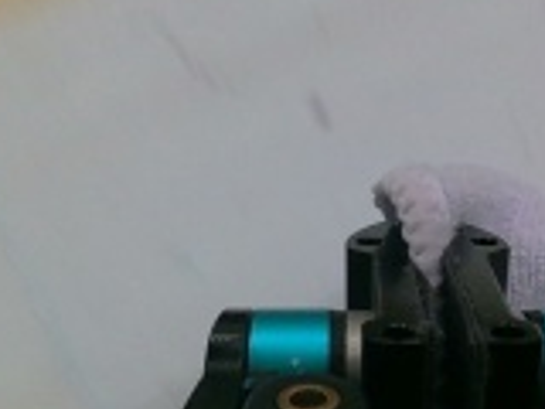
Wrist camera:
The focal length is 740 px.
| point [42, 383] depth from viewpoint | 18 cm |
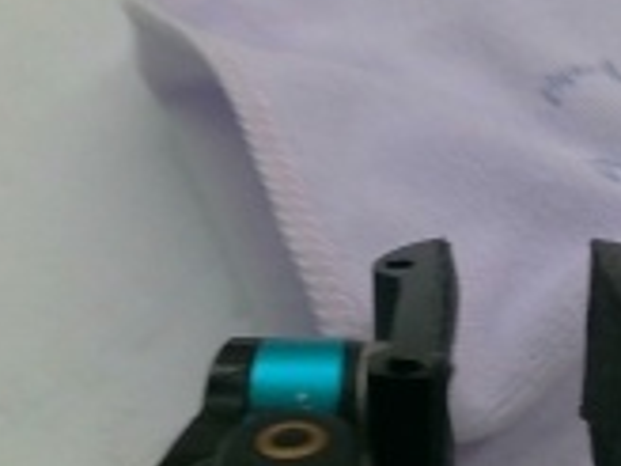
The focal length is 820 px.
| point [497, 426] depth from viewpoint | 13 cm |
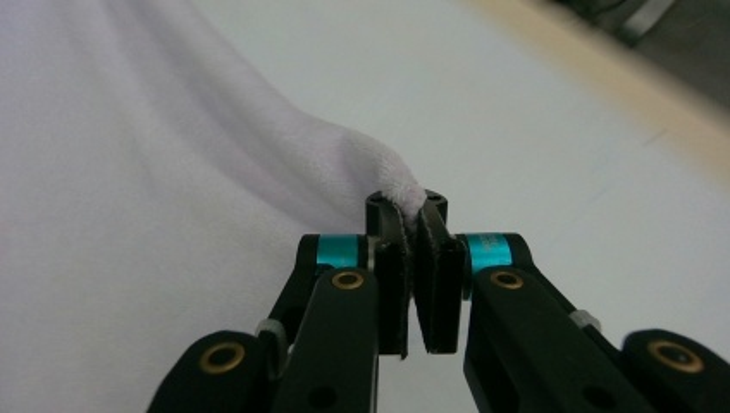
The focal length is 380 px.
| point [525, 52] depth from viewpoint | 26 cm |
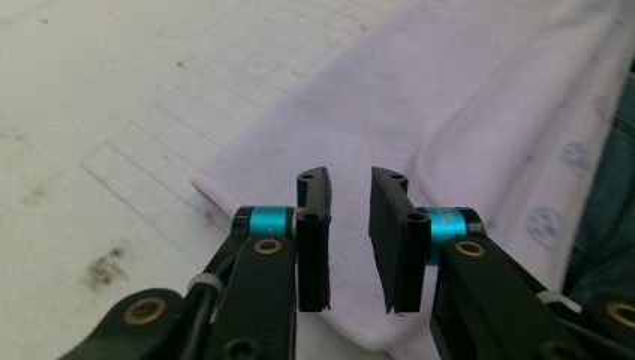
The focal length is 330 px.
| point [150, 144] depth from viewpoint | 20 cm |
